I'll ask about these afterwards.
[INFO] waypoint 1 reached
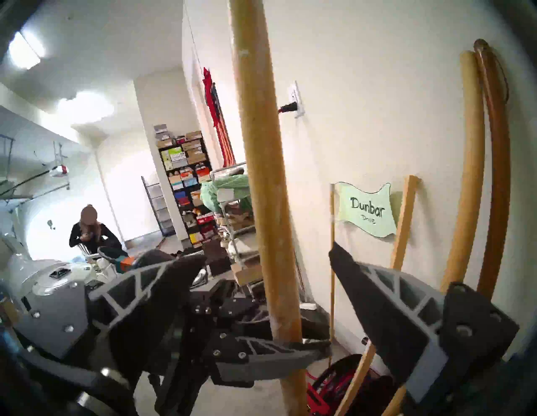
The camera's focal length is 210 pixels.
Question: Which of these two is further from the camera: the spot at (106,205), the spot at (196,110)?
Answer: The spot at (106,205).

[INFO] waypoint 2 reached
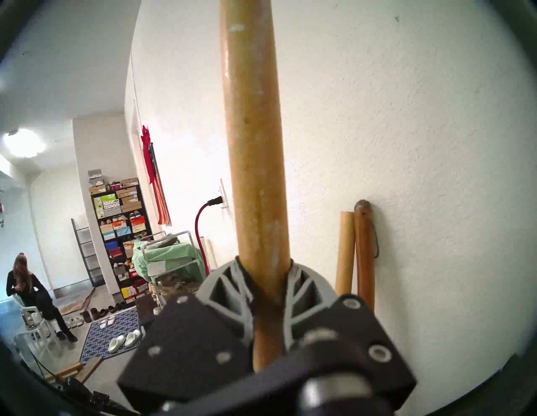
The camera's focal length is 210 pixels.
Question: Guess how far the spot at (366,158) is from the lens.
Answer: 0.36 meters.

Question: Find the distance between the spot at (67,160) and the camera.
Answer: 3.90 meters.

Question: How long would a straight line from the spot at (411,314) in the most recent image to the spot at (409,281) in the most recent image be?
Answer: 0.07 meters.

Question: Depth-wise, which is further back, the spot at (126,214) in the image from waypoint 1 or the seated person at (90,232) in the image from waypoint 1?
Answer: The spot at (126,214) in the image from waypoint 1.

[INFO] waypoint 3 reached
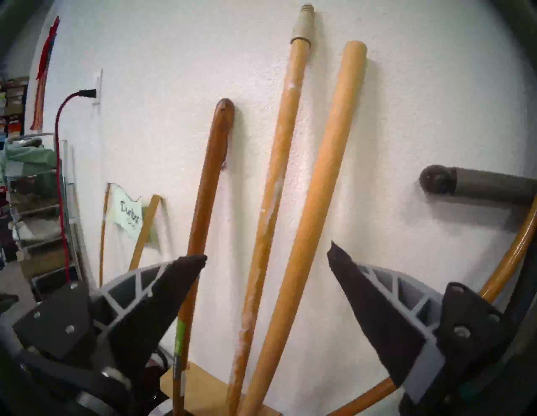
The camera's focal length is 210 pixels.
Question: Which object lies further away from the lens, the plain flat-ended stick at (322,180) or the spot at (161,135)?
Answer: The spot at (161,135).

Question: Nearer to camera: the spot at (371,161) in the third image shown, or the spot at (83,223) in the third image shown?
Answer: The spot at (371,161) in the third image shown.

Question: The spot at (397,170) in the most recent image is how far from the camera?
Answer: 0.27 meters.

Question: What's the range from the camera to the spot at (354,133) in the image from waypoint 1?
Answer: 0.55 meters.

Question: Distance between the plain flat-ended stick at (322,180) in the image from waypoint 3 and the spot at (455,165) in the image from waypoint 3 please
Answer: 0.19 meters.

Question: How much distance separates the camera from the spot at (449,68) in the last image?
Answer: 0.21 meters.

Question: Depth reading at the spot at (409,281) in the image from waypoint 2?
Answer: 0.34 meters.

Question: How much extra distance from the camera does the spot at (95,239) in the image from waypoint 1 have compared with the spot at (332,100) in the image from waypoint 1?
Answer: 2.12 meters.

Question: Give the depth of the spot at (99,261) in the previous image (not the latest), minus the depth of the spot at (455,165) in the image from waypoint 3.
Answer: 2.67 meters.

